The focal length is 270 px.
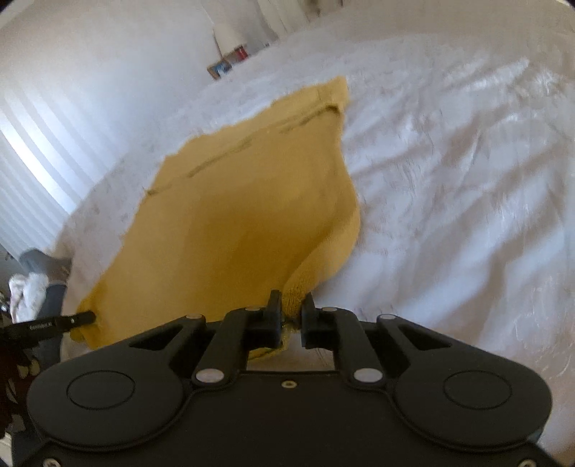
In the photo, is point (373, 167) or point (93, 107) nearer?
point (373, 167)

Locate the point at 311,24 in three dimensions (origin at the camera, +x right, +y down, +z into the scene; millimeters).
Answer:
(93, -1008, 973)

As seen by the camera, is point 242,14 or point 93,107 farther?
point 242,14

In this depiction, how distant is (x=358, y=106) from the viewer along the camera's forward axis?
0.317 meters

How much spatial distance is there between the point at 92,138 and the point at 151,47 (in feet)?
2.222

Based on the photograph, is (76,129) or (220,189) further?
(76,129)

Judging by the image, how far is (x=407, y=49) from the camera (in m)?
0.403

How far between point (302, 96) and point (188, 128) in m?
0.400

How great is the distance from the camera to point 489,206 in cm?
14.1

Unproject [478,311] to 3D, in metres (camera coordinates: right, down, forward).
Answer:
(0.098, 0.039, 0.110)

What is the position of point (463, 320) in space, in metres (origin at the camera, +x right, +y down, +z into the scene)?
(0.089, 0.044, 0.113)

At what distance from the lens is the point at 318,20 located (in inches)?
37.62

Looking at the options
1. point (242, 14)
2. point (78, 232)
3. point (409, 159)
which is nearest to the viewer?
point (409, 159)

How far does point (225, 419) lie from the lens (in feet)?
0.138

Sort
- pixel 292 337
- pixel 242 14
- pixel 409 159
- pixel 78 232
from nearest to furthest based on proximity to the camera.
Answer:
pixel 292 337, pixel 409 159, pixel 78 232, pixel 242 14

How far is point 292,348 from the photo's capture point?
14.1 cm

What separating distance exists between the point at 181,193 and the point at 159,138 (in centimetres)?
51.5

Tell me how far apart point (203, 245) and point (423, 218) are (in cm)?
20.9

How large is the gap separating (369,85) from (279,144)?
0.180 meters

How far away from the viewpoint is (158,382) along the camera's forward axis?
0.049 metres

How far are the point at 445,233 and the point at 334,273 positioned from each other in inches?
3.04

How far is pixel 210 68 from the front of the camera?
4.881 feet

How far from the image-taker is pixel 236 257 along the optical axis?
0.754 feet
